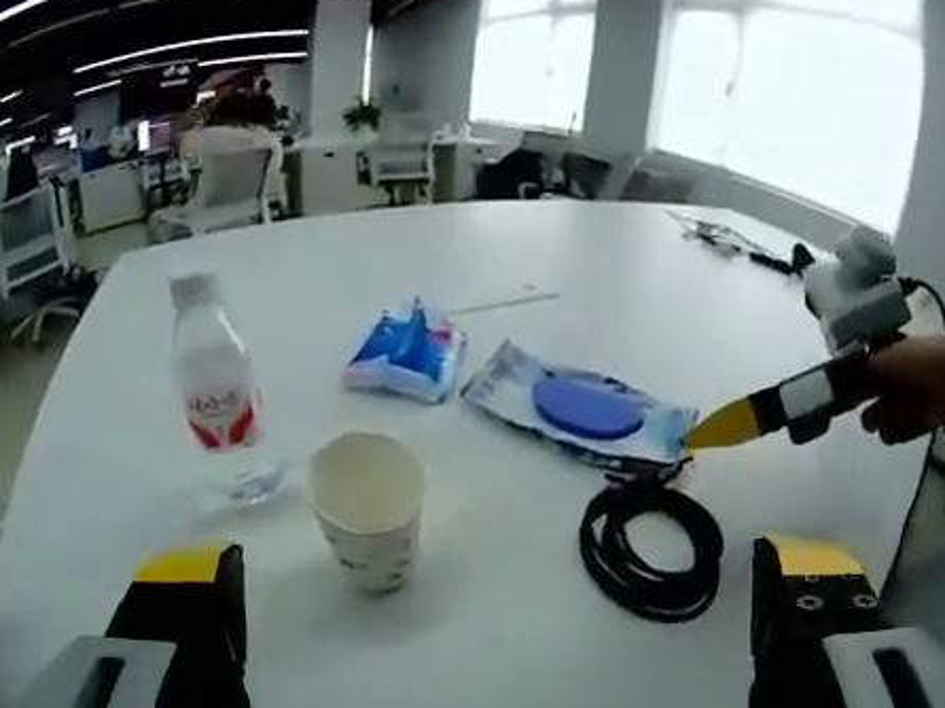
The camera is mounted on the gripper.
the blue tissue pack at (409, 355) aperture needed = 10.8 cm.
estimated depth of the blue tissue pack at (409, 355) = 44.0 cm.
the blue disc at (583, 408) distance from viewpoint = 41.0 cm.
